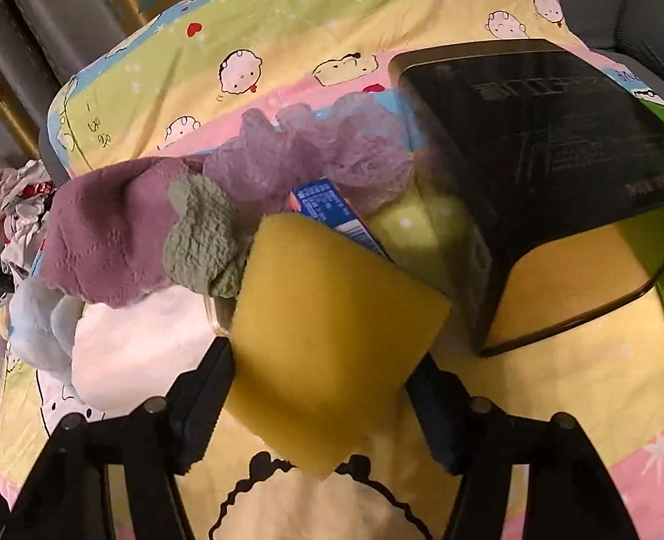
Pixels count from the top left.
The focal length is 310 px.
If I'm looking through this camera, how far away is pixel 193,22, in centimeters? 32.3 centimeters
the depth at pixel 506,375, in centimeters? 12.6 centimeters
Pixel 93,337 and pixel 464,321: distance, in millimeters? 212 millimeters
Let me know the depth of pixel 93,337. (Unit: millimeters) 146 millimeters
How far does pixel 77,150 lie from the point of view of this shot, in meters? 0.386 meters
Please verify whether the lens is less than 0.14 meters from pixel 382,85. nope
